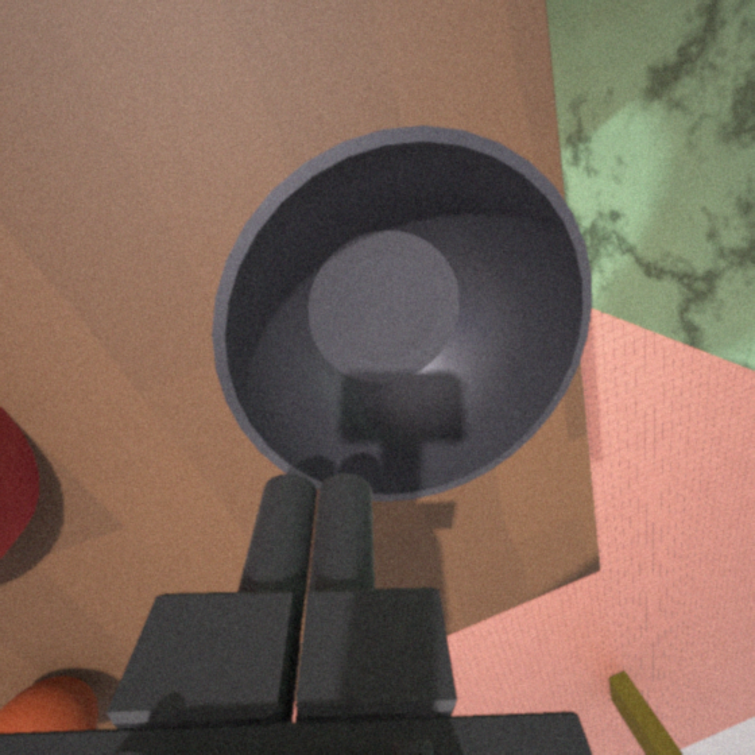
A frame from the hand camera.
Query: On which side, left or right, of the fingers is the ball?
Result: Left.
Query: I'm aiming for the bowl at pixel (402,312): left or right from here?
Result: Right.
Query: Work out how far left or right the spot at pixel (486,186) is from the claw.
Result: 0.047 m right.
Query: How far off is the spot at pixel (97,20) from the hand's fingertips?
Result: Approx. 0.133 m.
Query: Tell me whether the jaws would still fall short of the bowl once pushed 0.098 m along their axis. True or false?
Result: False.
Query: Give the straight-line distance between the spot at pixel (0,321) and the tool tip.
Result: Approx. 0.118 m.
